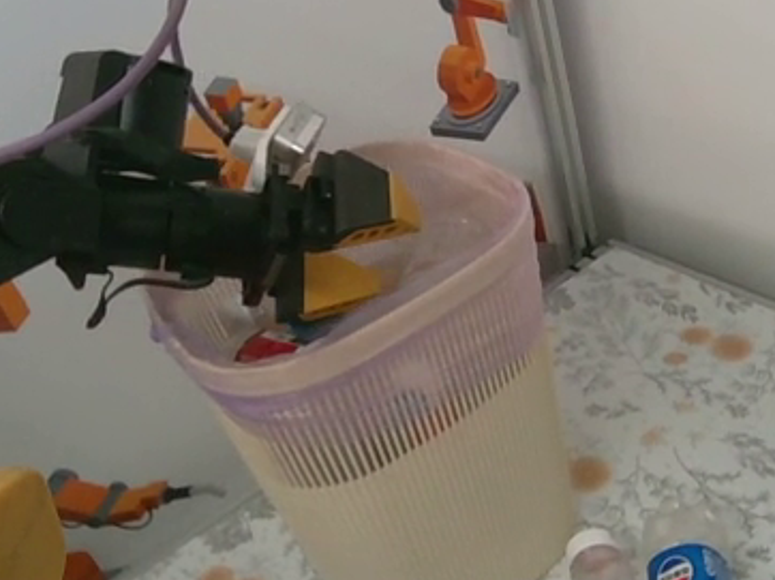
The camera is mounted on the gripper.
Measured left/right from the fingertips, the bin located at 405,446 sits 1.8 in left.
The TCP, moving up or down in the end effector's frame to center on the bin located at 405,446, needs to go 11.4 in down.
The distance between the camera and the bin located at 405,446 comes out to 20.4 in.
